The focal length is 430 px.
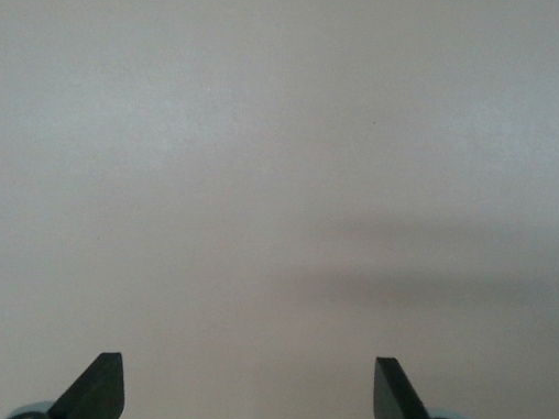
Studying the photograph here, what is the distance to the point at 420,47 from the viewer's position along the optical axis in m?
0.60

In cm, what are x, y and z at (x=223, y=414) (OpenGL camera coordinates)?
(-8.8, -32.5, -66.6)

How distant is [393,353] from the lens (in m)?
0.66

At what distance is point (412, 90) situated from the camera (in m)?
0.61

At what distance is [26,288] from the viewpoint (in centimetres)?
64.3

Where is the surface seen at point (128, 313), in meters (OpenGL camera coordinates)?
(-0.232, -0.161, -0.648)

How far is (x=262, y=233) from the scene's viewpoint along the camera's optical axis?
63.4cm

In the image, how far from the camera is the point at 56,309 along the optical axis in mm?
647

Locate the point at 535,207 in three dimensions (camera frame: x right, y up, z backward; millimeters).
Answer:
(378, 3, -629)

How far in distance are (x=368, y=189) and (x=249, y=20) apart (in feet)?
0.96

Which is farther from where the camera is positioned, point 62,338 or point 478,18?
point 62,338

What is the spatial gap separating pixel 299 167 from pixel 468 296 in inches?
12.68

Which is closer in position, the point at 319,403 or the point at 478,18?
the point at 478,18

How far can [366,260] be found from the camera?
2.094 feet

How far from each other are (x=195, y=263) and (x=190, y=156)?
6.25 inches

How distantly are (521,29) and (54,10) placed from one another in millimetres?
657

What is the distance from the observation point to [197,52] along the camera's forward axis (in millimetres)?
605

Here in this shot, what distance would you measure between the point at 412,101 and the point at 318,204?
19.8 cm

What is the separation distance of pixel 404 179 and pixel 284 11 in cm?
29.3

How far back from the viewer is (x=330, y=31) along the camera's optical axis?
23.69 inches
